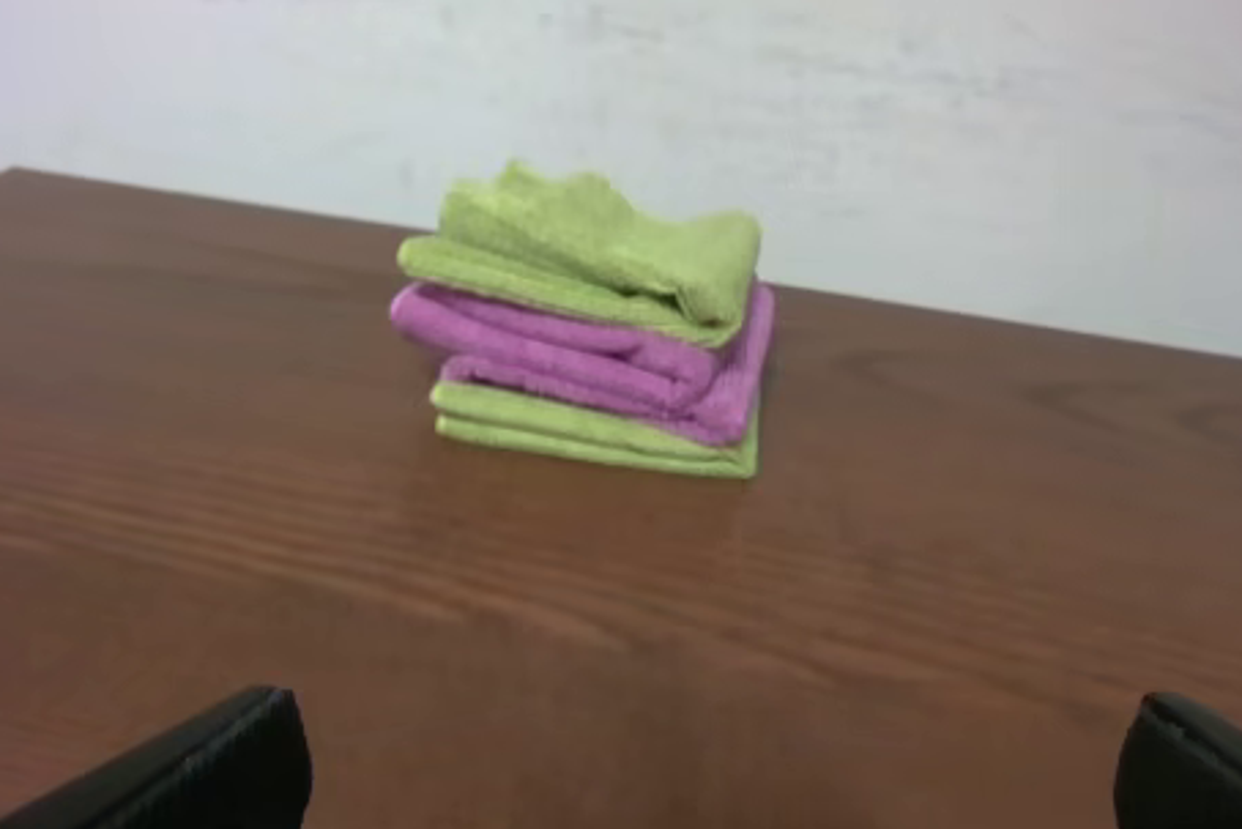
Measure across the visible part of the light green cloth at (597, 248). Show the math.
Actual size ~ 14.5 cm
Endpoints: (440, 211), (752, 286)
Apparent size = sqrt((752 - 440)**2 + (286 - 211)**2) = 321 px
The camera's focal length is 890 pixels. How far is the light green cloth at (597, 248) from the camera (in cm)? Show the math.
Depth = focal length * actual size / apparent size = 890 * 14.5 / 321 = 40.2 cm
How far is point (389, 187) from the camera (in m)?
0.668
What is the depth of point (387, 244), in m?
0.612
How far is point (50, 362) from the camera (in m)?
0.441
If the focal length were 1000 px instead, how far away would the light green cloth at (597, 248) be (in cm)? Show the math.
Depth = focal length * actual size / apparent size = 1000 * 14.5 / 321 = 45.2 cm
